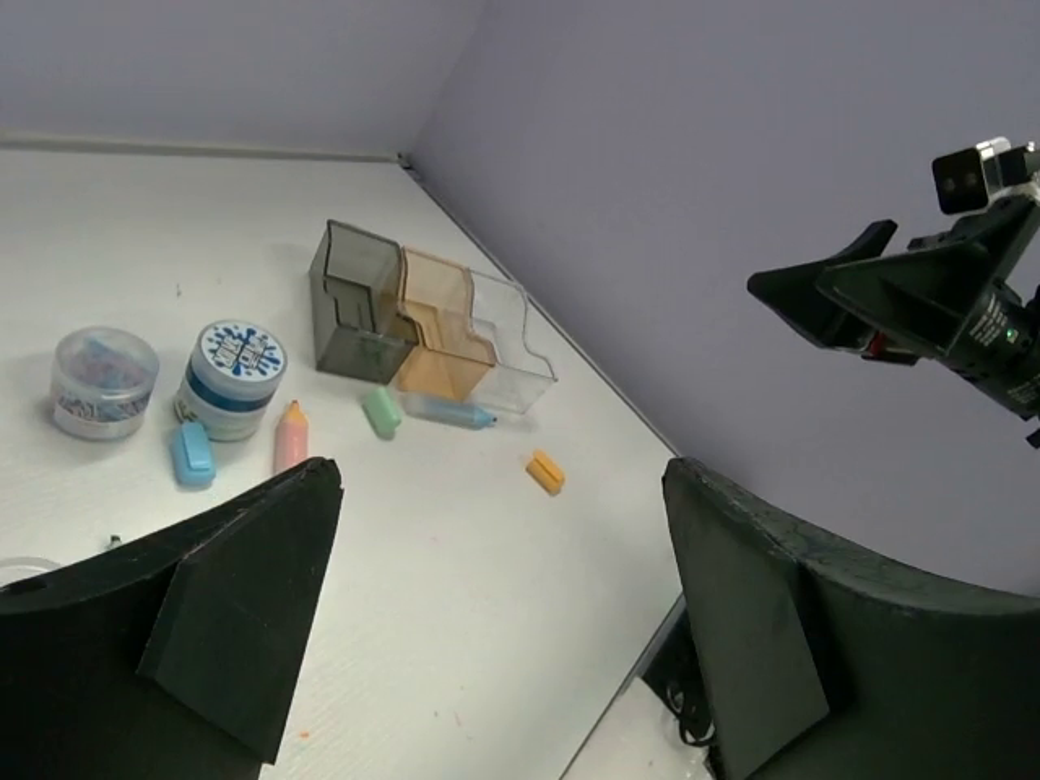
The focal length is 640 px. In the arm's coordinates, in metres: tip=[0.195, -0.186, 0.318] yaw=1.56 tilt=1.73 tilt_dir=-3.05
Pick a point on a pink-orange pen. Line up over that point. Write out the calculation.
Pink-orange pen: at (290, 434)
Going straight down, the gripper lands: below the image
Gap right in the image ≈ -0.027 m
Gap up in the image ≈ 0.262 m
Image right, in the arm's axes = (cos(yaw), sin(yaw)) = (cos(1.56), sin(1.56)) = (0.011, 1.000)
Image up, in the arm's axes = (-sin(yaw), cos(yaw)) = (-1.000, 0.011)
Move = gap right × image right + gap up × image up = -0.027 × (0.011, 1.000) + 0.262 × (-1.000, 0.011) = (-0.262, -0.024) m
New position = tip + move = (0.195, -0.186) + (-0.262, -0.024) = (-0.067, -0.210) m
Length of the move = √((-0.262)² + (-0.024)²) = 0.263 m
Lined up already (within 0.02 m)? 0.263 ≥ 0.02, so no
